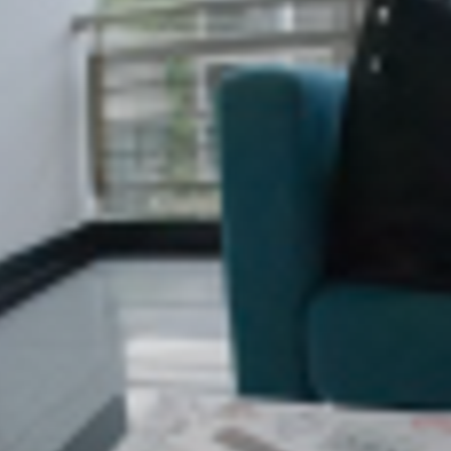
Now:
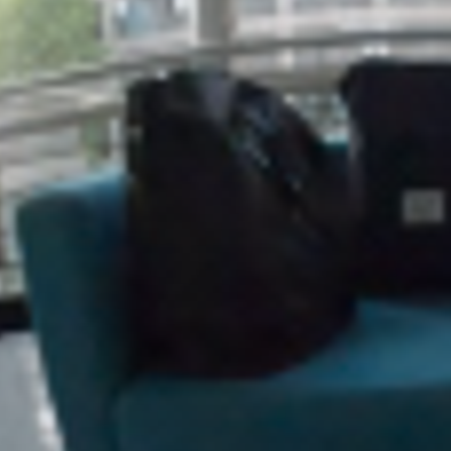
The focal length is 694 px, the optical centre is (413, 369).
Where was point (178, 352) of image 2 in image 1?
[383, 261]
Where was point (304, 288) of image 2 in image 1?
out of view
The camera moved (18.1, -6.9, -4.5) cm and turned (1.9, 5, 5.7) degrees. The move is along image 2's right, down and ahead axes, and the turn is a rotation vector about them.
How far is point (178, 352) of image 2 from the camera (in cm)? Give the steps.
Match in image 1: (383, 261)
Lens distortion: too large to triangulate
Depth by eye ≈ 83.5 cm
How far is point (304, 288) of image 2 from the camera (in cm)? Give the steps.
Match in image 1: out of view, so can't triangulate
Depth by eye ≈ 86.8 cm
